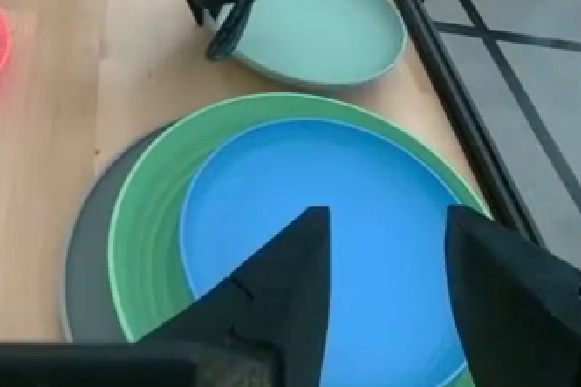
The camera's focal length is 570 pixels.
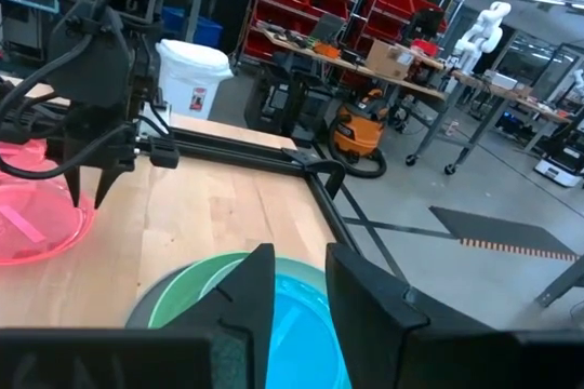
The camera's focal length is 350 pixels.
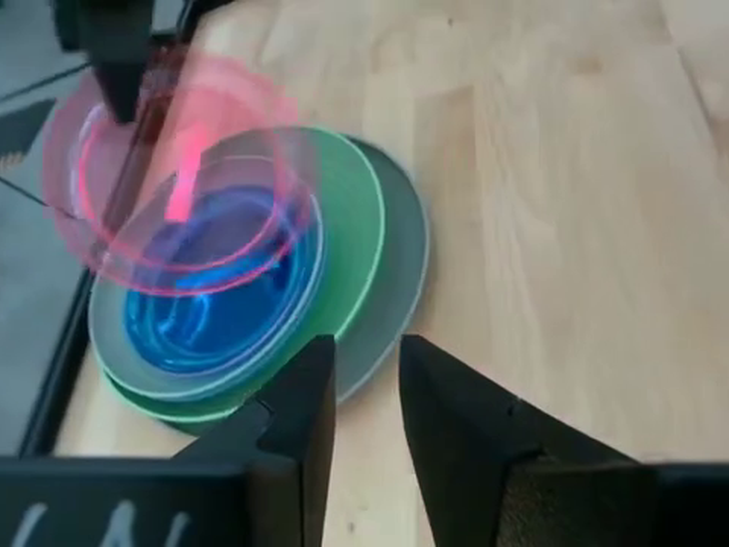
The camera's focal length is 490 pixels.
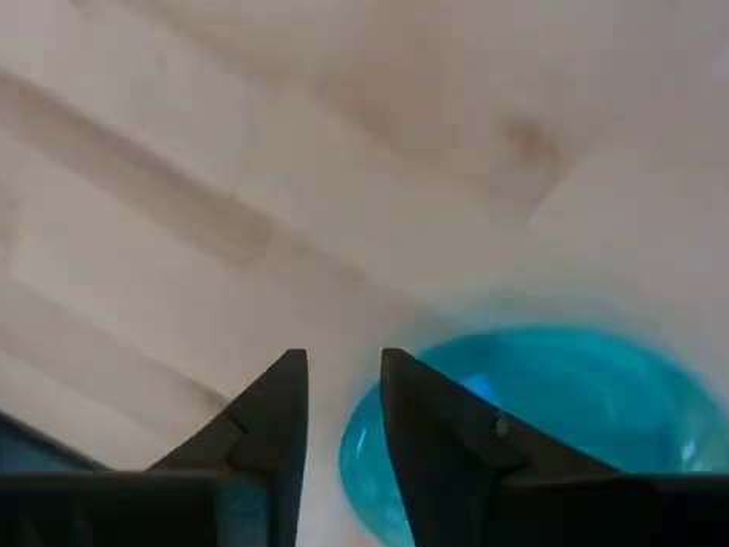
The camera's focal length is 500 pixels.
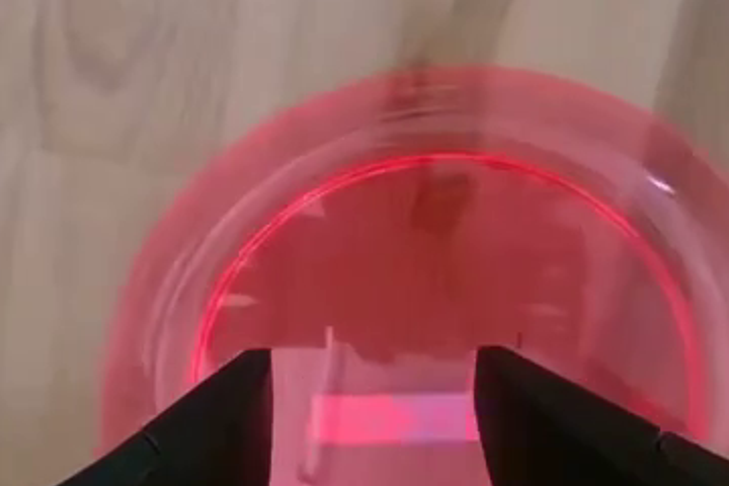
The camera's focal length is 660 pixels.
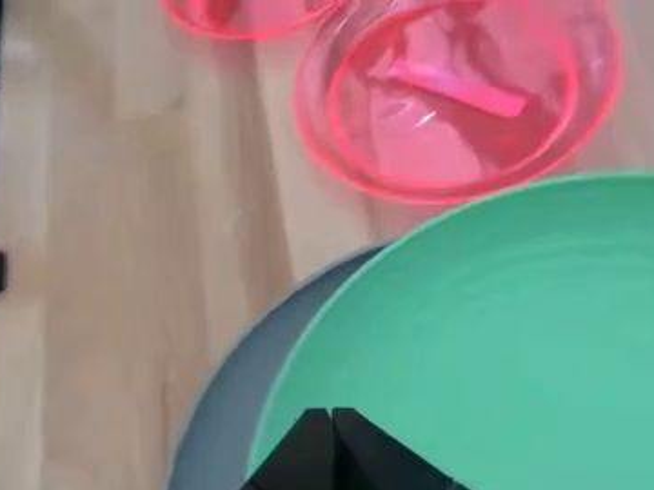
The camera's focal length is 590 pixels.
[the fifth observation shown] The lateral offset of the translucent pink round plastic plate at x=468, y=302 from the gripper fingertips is 2.8 cm right.
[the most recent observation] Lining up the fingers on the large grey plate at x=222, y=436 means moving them 3.1 cm left and 8.2 cm down.
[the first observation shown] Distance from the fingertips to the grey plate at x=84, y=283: 23.9 cm.
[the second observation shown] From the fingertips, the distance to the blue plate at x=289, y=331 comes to 28.1 cm.
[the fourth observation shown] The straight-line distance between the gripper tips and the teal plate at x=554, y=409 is 15.0 cm.
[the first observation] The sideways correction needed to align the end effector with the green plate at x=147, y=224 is 11.2 cm left.
